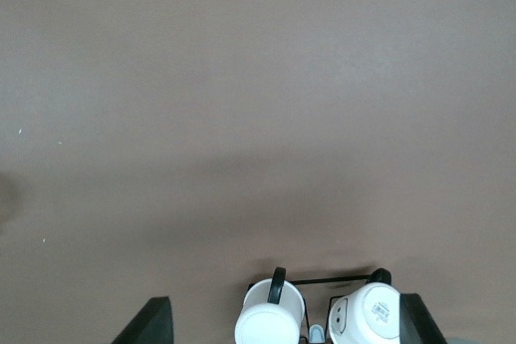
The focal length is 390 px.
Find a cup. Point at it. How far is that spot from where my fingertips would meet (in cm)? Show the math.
Where the fingertips would meet: pixel (286, 301), depth ≈ 16.4 cm
Cup: pixel (268, 323), depth ≈ 47.9 cm
Forward = object depth - fingertip depth = 47.9 - 16.4 = 31.5 cm
Right of the fingertips ≈ -4.4 cm
Down from the fingertips ≈ 14.3 cm
Total distance = sqrt(forward^2 + right^2 + down^2) = sqrt(31.5^2 + (-4.4)^2 + 14.3^2) = 34.9 cm
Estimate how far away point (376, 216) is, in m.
0.631
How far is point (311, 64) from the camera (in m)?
0.596
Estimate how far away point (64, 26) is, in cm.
58.9
